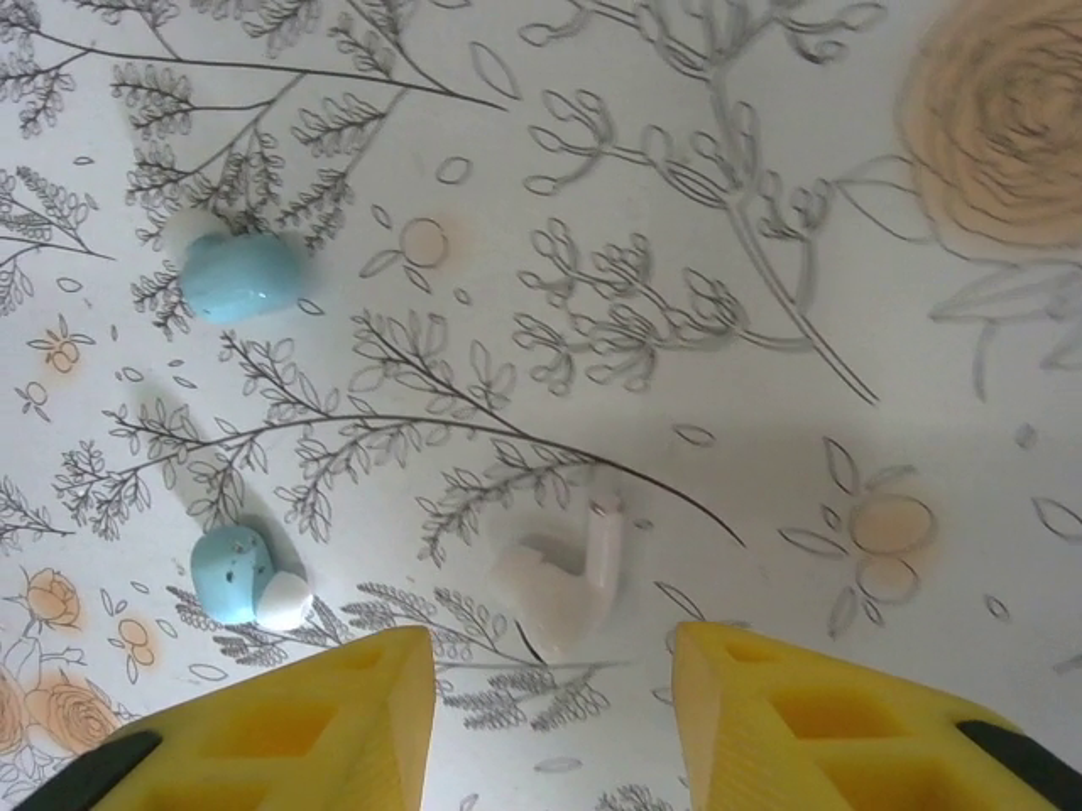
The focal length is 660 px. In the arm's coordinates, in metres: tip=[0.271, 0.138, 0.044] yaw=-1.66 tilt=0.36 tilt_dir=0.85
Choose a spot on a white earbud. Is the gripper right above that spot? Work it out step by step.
White earbud: at (562, 607)
Where the gripper would land: (603, 553)
Gap right in the picture ≈ -0.008 m
Gap up in the picture ≈ -0.012 m
Picture right, in the arm's axes = (cos(yaw), sin(yaw)) = (cos(-1.66), sin(-1.66)) = (-0.089, -0.996)
Picture up, in the arm's axes = (-sin(yaw), cos(yaw)) = (0.996, -0.089)
Move = gap right × picture right + gap up × picture up = -0.008 × (-0.089, -0.996) + (-0.012) × (0.996, -0.089) = (-0.011, 0.009) m
New position = tip + move = (0.271, 0.138) + (-0.011, 0.009) = (0.260, 0.147) m
Length of the move = √((-0.011)² + 0.009²) = 0.014 m
Lined up (within 0.02 m)? 0.014 < 0.02, so yes
